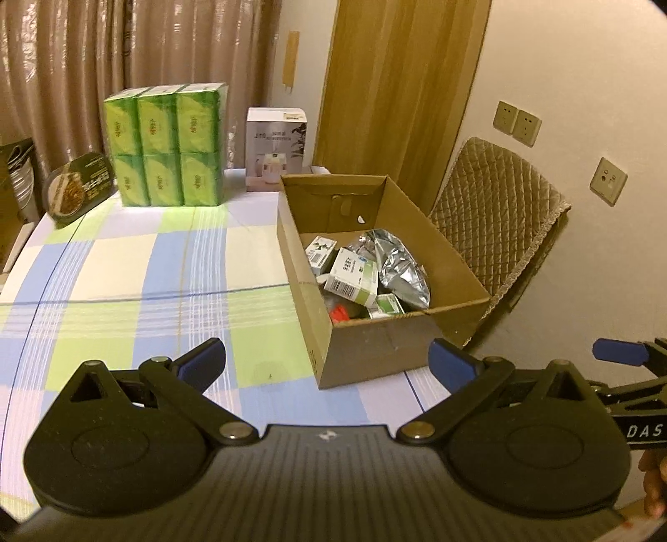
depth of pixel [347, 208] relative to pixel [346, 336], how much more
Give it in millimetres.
295

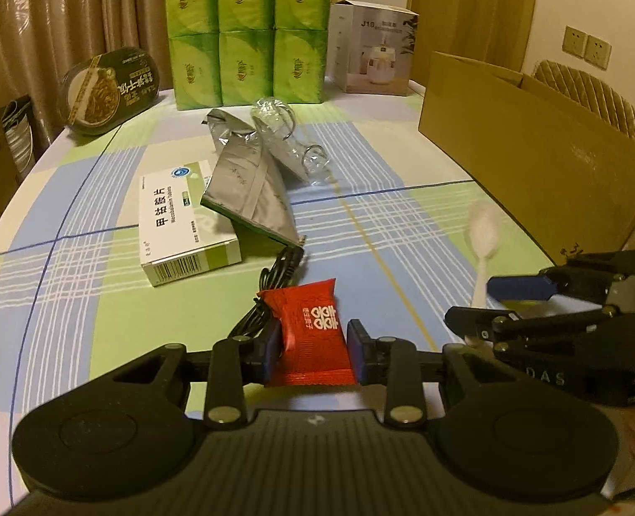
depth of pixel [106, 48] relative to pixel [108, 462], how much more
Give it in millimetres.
828

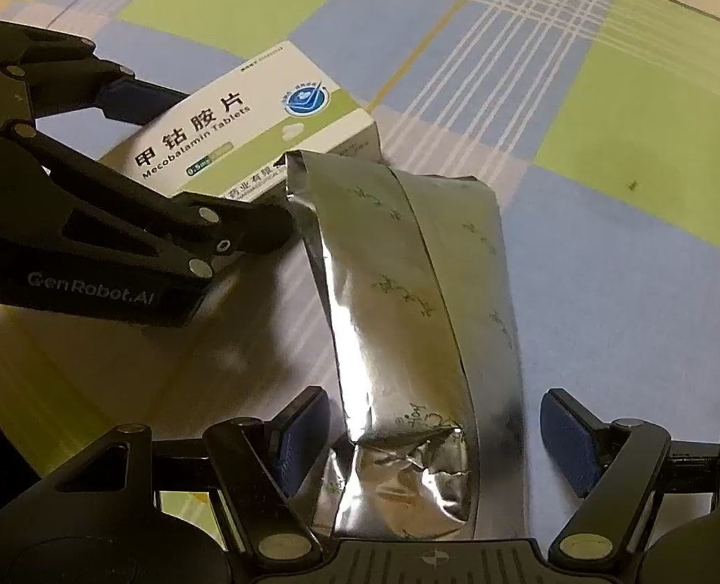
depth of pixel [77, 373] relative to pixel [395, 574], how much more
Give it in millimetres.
136

